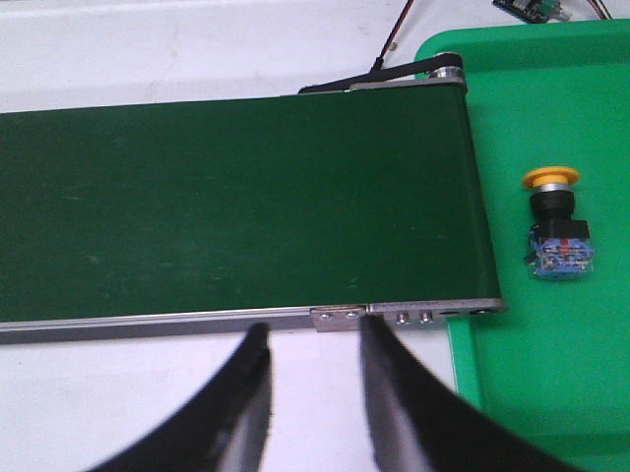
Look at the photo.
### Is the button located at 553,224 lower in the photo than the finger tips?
no

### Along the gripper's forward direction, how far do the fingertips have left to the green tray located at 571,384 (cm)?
16.4 centimeters

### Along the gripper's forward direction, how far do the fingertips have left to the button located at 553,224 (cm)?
21.1 centimeters

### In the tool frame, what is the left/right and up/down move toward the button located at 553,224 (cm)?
15.8 centimeters right / 4.4 centimeters down

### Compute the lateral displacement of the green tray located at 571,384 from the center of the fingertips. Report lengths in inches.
6.5 inches right

